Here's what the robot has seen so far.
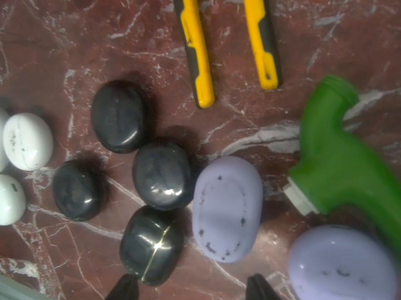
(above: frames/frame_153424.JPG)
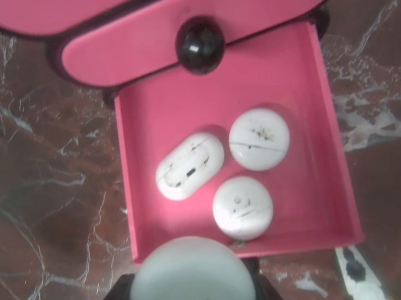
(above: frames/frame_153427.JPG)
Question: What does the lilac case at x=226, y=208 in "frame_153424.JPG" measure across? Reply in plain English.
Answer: The lilac case at x=226, y=208 in "frame_153424.JPG": about 0.040m.

